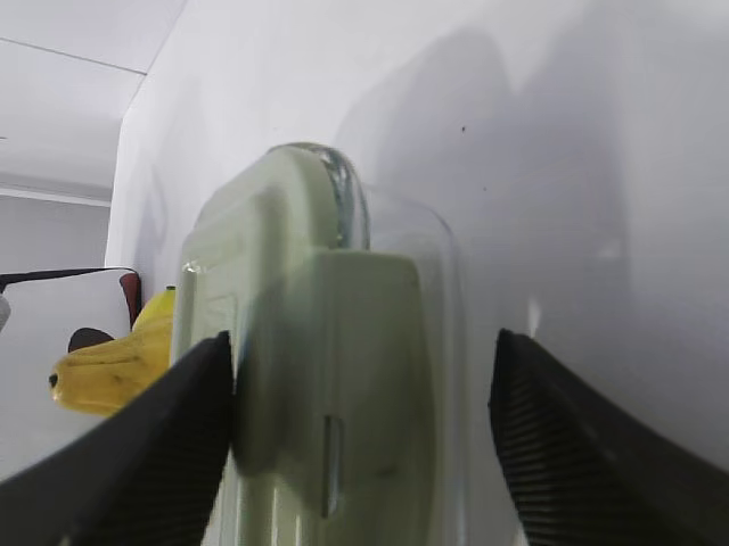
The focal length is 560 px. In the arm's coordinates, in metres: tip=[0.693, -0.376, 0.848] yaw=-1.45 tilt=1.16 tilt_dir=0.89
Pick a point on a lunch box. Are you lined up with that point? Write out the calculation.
Lunch box: pixel (330, 377)
Where the gripper would land if it went straight down: (361, 369)
Gap right in the image: about 0.010 m, after correcting for the viewing angle (in raw pixels, the point is left of the landing spot)
Gap up in the image: about -0.002 m
Image right, in the arm's axes = (cos(yaw), sin(yaw)) = (cos(-1.45), sin(-1.45)) = (0.121, -0.993)
Image up, in the arm's axes = (-sin(yaw), cos(yaw)) = (0.993, 0.121)
Move = gap right * image right + gap up * image up = 0.010 * (0.121, -0.993) + (-0.002) * (0.993, 0.121) = (-0.001, -0.010) m
Goal = tip + move = (0.693, -0.376) + (-0.001, -0.010) = (0.692, -0.386) m
Length of the move = sqrt((-0.001)^2 + (-0.010)^2) = 0.010 m
Lined up (within 0.02 m)? 0.010 < 0.02, so yes
